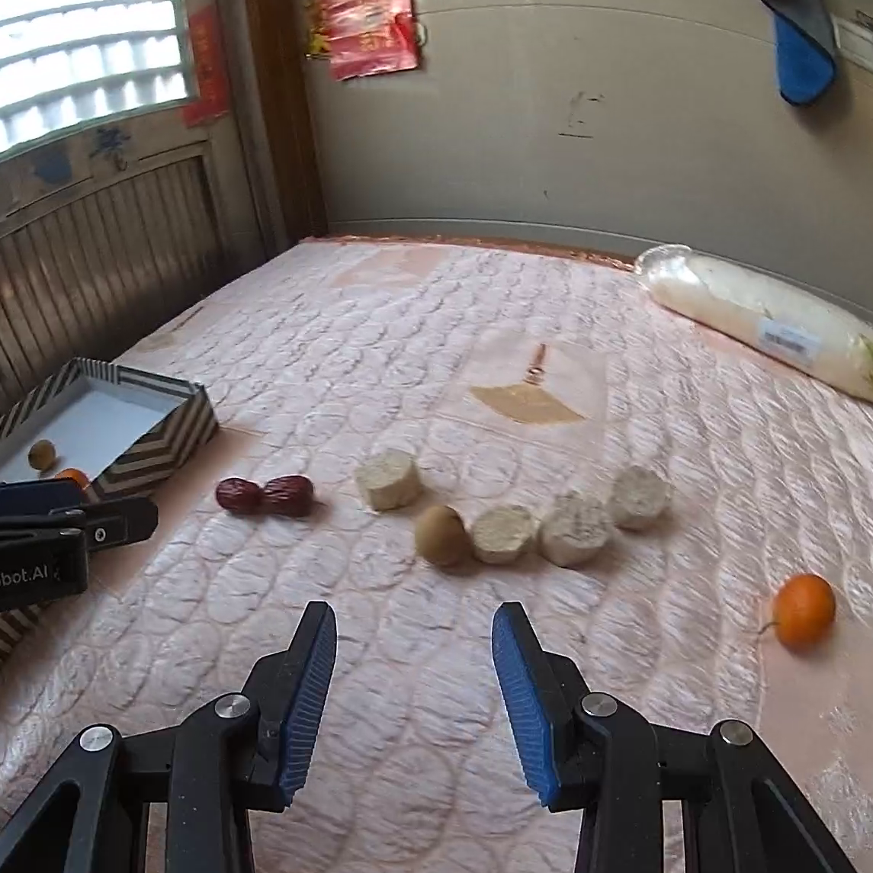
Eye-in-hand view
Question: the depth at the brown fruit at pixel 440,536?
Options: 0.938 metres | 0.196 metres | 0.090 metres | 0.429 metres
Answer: 0.196 metres

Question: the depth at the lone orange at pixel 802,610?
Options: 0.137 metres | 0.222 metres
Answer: 0.137 metres

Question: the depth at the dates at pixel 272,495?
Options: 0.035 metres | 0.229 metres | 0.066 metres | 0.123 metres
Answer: 0.229 metres

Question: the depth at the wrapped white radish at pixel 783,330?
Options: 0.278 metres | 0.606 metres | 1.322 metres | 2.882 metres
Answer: 0.278 metres

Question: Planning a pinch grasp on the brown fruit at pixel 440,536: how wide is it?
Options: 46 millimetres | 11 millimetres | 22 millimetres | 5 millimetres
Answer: 22 millimetres

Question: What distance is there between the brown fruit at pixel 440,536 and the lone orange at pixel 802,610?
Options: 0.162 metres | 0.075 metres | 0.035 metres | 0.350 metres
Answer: 0.162 metres

